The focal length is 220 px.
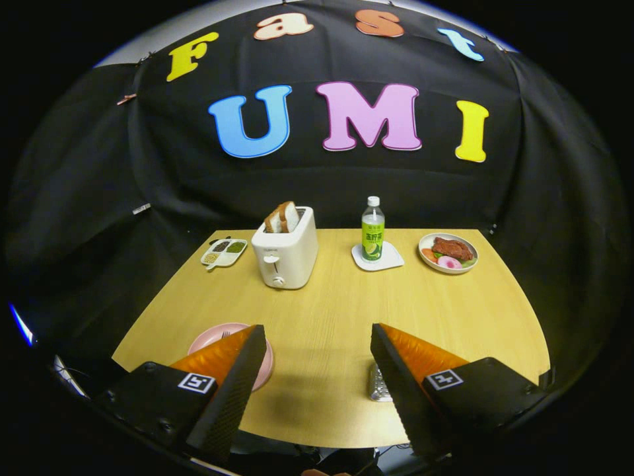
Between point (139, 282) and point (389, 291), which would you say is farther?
point (139, 282)

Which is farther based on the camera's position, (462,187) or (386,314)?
(462,187)

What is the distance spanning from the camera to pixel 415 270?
56.3 cm

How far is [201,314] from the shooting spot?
0.471m

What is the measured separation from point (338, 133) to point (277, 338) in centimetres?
71.4

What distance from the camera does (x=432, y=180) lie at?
71.1 cm

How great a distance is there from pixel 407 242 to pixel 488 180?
0.503m

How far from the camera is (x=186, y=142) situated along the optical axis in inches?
27.70

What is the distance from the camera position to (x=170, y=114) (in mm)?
611

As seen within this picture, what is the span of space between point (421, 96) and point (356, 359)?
0.882m

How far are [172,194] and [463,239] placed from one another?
4.083ft

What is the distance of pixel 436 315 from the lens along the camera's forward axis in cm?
40.4

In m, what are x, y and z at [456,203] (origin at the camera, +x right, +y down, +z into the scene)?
(0.570, -0.167, 0.751)

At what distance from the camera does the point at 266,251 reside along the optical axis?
1.585 ft

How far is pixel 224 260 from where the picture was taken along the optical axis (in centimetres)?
69.3

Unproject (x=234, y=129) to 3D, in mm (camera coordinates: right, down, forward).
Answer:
(-307, -463, 668)

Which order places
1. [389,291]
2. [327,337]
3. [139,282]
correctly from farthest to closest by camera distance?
[139,282]
[389,291]
[327,337]

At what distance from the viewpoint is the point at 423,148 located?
0.644 meters

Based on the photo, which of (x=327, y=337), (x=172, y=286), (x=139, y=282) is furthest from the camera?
(x=139, y=282)

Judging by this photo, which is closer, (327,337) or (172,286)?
(327,337)

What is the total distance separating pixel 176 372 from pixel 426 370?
116mm

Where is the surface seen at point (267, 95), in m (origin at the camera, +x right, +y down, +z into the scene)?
(-0.173, -0.568, 0.578)

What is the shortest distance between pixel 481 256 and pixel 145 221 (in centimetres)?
143.6
